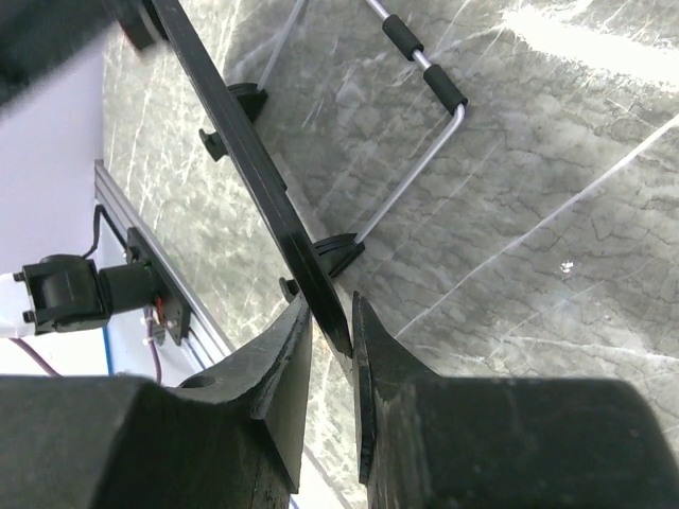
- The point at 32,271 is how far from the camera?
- 18.2 inches
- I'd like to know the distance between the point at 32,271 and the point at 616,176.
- 21.7 inches
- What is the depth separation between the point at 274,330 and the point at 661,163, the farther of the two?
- 1.9 inches
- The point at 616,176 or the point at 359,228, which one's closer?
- the point at 616,176
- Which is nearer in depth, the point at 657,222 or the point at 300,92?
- the point at 657,222
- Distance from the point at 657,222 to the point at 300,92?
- 9.0 inches
